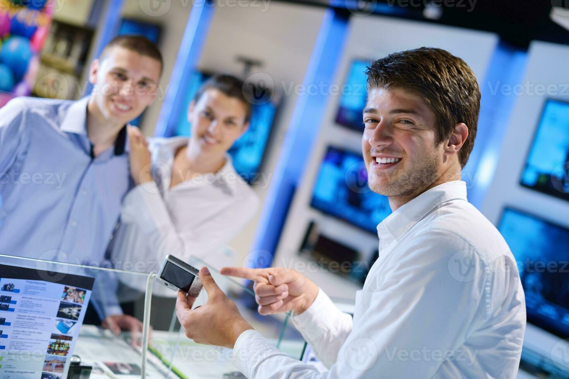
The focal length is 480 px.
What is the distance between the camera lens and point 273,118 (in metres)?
4.60

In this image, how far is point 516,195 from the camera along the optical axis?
3531 mm

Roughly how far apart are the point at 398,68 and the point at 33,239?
2.34 meters

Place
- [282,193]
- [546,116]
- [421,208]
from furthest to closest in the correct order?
[282,193], [546,116], [421,208]

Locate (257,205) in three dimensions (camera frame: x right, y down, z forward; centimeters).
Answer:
(-25, 15, 439)

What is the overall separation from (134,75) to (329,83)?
7.57 feet

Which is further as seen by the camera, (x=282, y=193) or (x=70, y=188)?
(x=282, y=193)

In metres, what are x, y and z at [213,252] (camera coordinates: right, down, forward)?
(-0.55, 0.49, 3.74)

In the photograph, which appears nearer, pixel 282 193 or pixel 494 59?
pixel 494 59

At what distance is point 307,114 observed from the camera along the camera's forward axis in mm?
4816

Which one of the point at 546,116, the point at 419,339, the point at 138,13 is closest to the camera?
the point at 419,339

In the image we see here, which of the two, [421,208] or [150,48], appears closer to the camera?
[421,208]

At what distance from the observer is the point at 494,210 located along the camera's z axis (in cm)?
361

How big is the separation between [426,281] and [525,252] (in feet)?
9.05

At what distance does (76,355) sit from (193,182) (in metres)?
2.28

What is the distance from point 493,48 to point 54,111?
3.17 metres

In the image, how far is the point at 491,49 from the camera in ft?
12.2

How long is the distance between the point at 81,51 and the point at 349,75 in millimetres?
2429

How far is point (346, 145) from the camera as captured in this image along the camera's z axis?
15.3 ft

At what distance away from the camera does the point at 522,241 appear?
341cm

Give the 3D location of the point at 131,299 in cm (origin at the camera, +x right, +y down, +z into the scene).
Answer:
(-48, 35, 151)

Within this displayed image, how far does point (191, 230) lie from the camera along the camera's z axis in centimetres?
353

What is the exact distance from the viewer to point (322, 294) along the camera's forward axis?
1.63 meters
